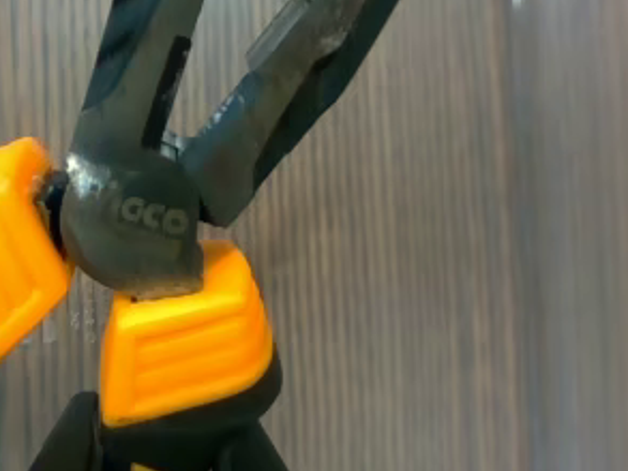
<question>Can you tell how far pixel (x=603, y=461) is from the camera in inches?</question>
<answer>6.2 inches</answer>
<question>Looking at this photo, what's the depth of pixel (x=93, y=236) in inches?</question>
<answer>2.7 inches</answer>
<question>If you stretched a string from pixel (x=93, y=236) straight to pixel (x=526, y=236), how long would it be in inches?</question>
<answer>4.0 inches</answer>
